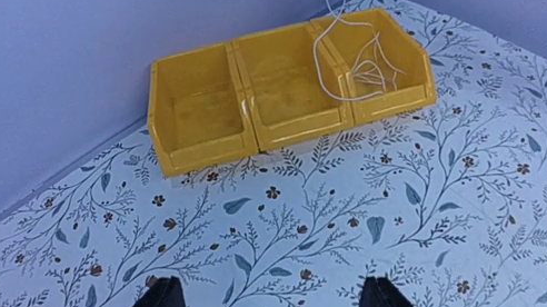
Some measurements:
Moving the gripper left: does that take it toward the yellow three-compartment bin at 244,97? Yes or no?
yes
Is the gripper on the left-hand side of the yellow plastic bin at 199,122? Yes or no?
no
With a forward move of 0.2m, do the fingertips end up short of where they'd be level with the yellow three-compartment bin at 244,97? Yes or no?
yes
